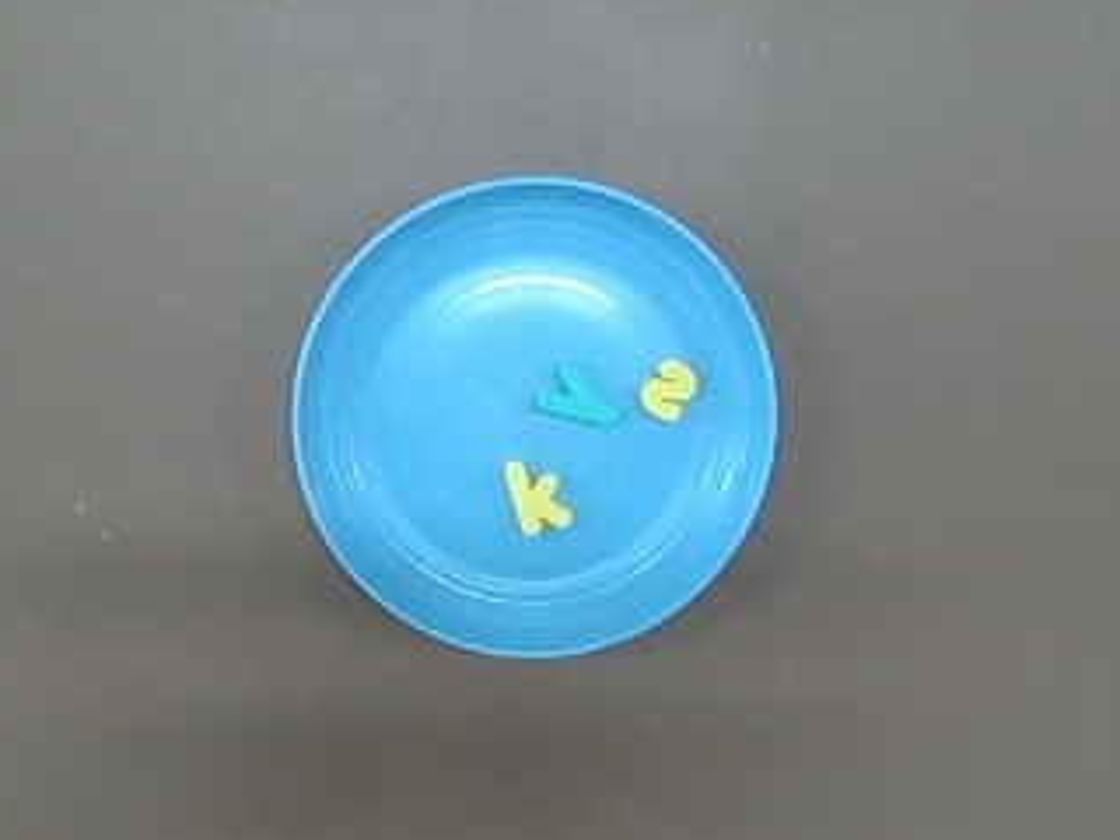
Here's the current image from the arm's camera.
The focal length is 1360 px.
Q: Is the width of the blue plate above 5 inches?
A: yep
